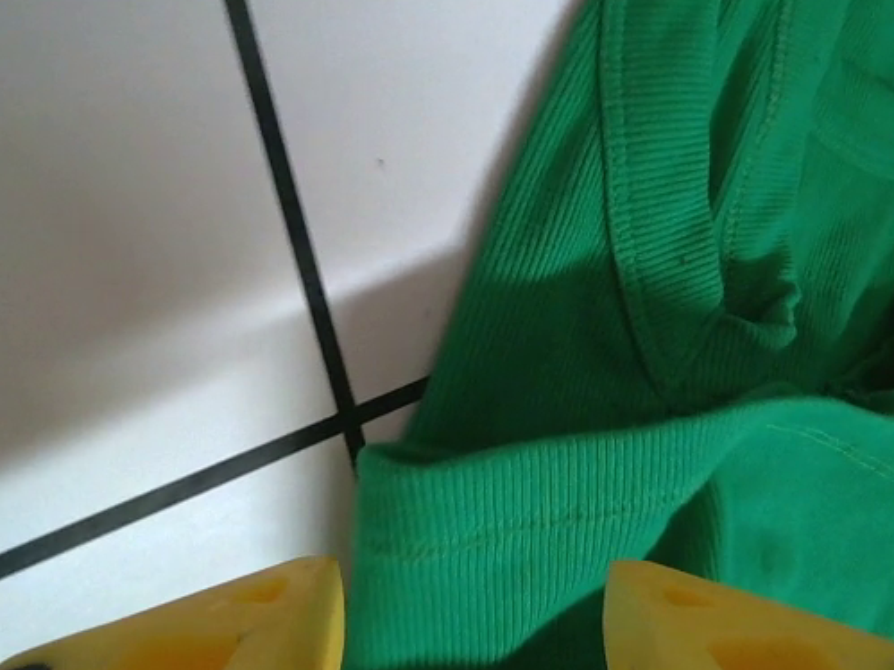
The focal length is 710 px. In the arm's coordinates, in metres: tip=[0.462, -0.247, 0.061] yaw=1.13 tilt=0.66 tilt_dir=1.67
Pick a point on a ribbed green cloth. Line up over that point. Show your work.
Ribbed green cloth: pixel (742, 282)
Spot straight below the gripper: (373, 520)
Offset right in the picture ≈ 0.110 m
Offset up in the picture ≈ 0.035 m
Picture right, in the arm's axes = (cos(yaw), sin(yaw)) = (cos(1.13), sin(1.13)) = (0.427, 0.904)
Picture up, in the arm's axes = (-sin(yaw), cos(yaw)) = (-0.904, 0.427)
Move = offset right × picture right + offset up × picture up = 0.110 × (0.427, 0.904) + 0.035 × (-0.904, 0.427) = (0.015, 0.114) m
New position = tip + move = (0.462, -0.247) + (0.015, 0.114) = (0.477, -0.133) m
Distance to move = √(0.015² + 0.114²) = 0.115 m
Lined up before moving (within 0.02 m)? 0.115 ≥ 0.02, so no
